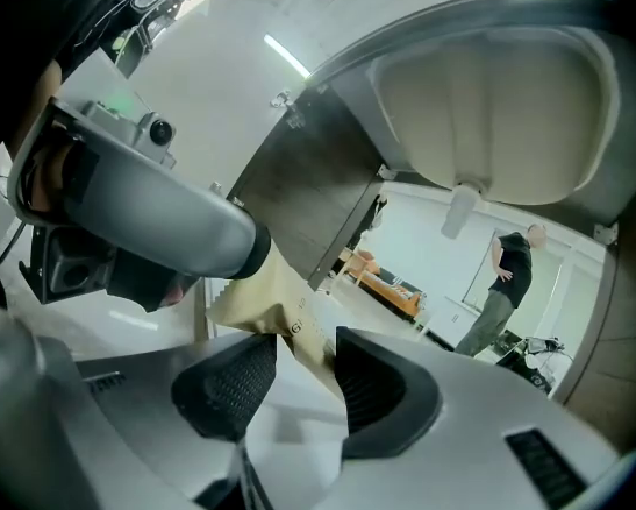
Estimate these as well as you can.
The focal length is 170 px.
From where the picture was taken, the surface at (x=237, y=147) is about 32.7cm away.
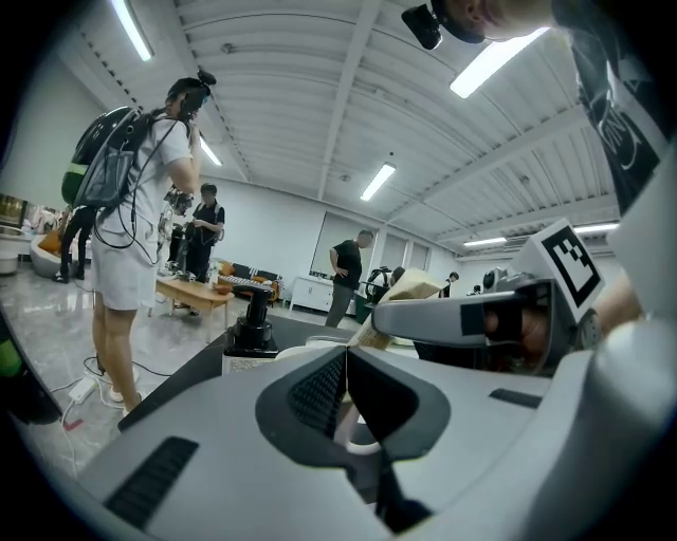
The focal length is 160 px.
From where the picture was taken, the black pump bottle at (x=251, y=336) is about 17.3cm away.
